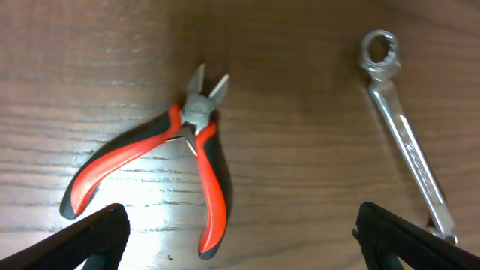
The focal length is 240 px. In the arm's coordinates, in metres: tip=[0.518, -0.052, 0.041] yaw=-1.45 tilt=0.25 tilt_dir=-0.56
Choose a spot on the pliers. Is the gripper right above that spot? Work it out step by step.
Pliers: at (190, 116)
Spot straight below the gripper: (224, 173)
Offset right in the picture: about -0.018 m
Offset up in the picture: about 0.035 m
Picture right, in the arm's axes = (cos(yaw), sin(yaw)) = (cos(-1.45), sin(-1.45)) = (0.121, -0.993)
Picture up, in the arm's axes = (-sin(yaw), cos(yaw)) = (0.993, 0.121)
Move = offset right * picture right + offset up * picture up = -0.018 * (0.121, -0.993) + 0.035 * (0.993, 0.121) = (0.033, 0.022) m
Goal = tip + move = (0.518, -0.052) + (0.033, 0.022) = (0.551, -0.030) m
Length of the move = sqrt(0.033^2 + 0.022^2) = 0.040 m
Lined up (within 0.02 m)? 0.040 >= 0.02, so no
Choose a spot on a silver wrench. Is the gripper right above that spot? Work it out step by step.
Silver wrench: at (382, 70)
Spot straight below the gripper: (224, 173)
Offset right in the picture: about 0.089 m
Offset up in the picture: about 0.060 m
Picture right, in the arm's axes = (cos(yaw), sin(yaw)) = (cos(-1.45), sin(-1.45)) = (0.121, -0.993)
Picture up, in the arm's axes = (-sin(yaw), cos(yaw)) = (0.993, 0.121)
Move = offset right * picture right + offset up * picture up = 0.089 * (0.121, -0.993) + 0.060 * (0.993, 0.121) = (0.070, -0.081) m
Goal = tip + move = (0.518, -0.052) + (0.070, -0.081) = (0.588, -0.133) m
Length of the move = sqrt(0.070^2 + (-0.081)^2) = 0.107 m
Lined up (within 0.02 m)? 0.107 >= 0.02, so no
